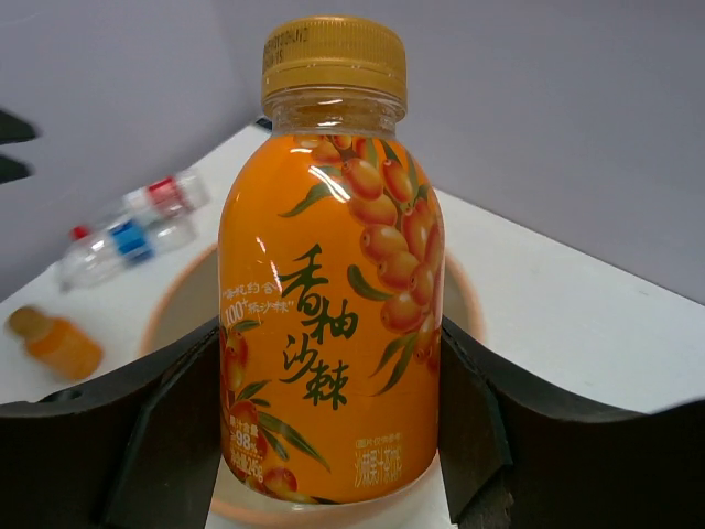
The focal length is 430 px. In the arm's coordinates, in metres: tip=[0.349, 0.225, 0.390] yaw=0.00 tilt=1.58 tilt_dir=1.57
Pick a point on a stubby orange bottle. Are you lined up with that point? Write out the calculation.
Stubby orange bottle: at (331, 288)
Spot straight below the gripper: (334, 319)
Offset right in the picture ≈ 0.007 m
Offset up in the picture ≈ -0.023 m (as if seen from straight overhead; perspective puts the point's pixel above the landing spot)
Picture right, in the arm's axes = (cos(yaw), sin(yaw)) = (cos(0.00), sin(0.00)) = (1.000, 0.000)
Picture up, in the arm's axes = (-sin(yaw), cos(yaw)) = (0.000, 1.000)
Move = offset right × picture right + offset up × picture up = 0.007 × (1.000, 0.000) + (-0.023) × (0.000, 1.000) = (0.007, -0.023) m
Goal = tip + move = (0.349, 0.225) + (0.007, -0.023) = (0.356, 0.202) m
Length of the move = √(0.007² + (-0.023)²) = 0.024 m
Lined up (within 0.02 m)? 0.024 ≥ 0.02, so no
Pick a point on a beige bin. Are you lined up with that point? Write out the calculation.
Beige bin: at (165, 304)
Spot straight below the gripper: (334, 319)
Offset right in the picture ≈ -0.156 m
Offset up in the picture ≈ 0.109 m
Picture right, in the arm's axes = (cos(yaw), sin(yaw)) = (cos(0.00), sin(0.00)) = (1.000, 0.000)
Picture up, in the arm's axes = (-sin(yaw), cos(yaw)) = (0.000, 1.000)
Move = offset right × picture right + offset up × picture up = -0.156 × (1.000, 0.000) + 0.109 × (0.000, 1.000) = (-0.156, 0.109) m
Goal = tip + move = (0.349, 0.225) + (-0.156, 0.109) = (0.193, 0.334) m
Length of the move = √((-0.156)² + 0.109²) = 0.190 m
Lined up (within 0.02 m)? 0.190 ≥ 0.02, so no
